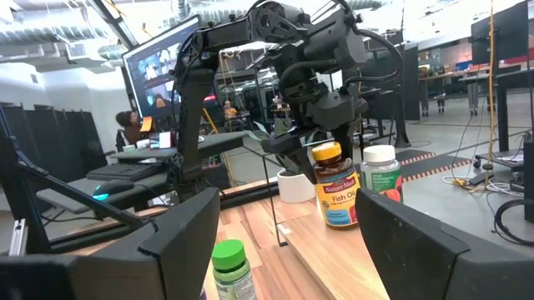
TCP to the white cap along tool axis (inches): 12.4
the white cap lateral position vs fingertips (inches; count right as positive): 6.8
